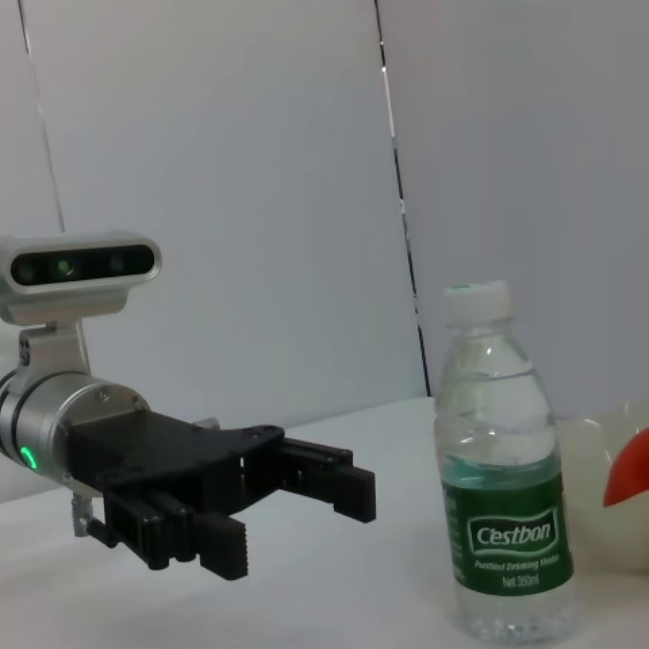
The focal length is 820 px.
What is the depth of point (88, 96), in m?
0.855
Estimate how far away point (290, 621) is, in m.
0.468
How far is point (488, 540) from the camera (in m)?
0.397
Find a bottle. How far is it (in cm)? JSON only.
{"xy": [499, 456], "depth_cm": 39.1}
